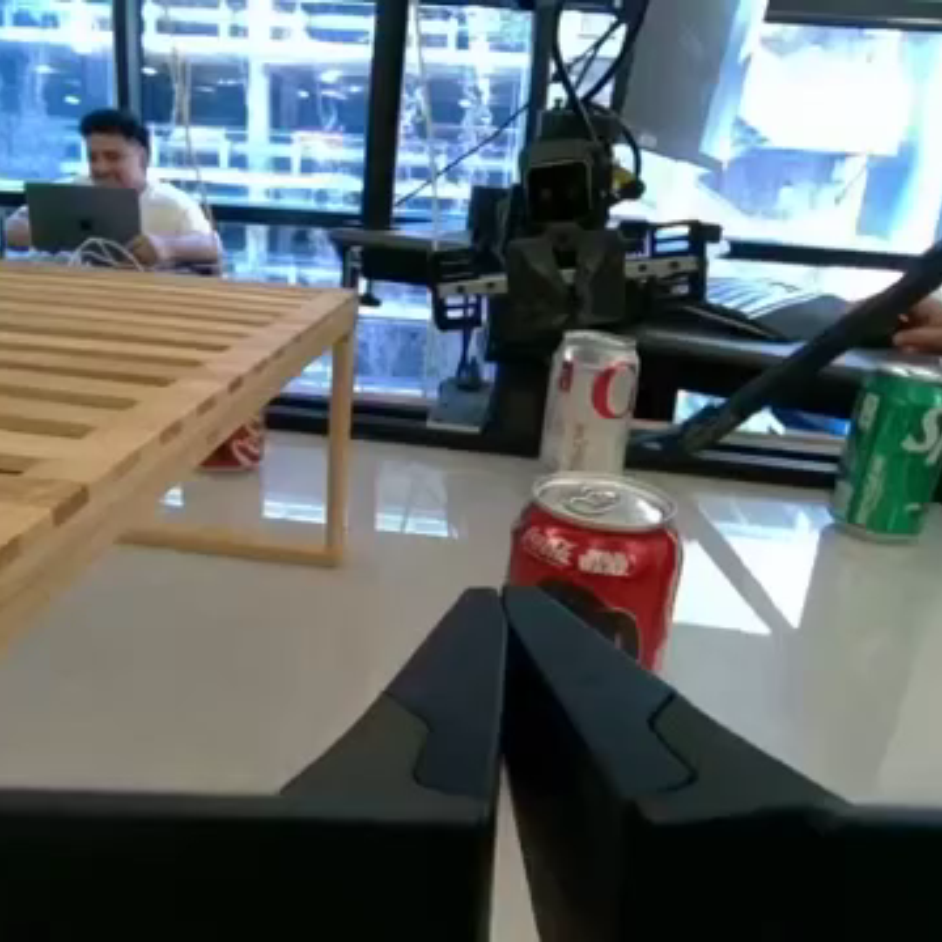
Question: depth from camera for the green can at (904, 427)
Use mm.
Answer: 602 mm

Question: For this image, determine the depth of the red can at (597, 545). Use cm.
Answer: 29.8 cm

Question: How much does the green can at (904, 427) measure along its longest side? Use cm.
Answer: 12.6 cm

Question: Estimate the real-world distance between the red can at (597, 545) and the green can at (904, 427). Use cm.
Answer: 42.7 cm

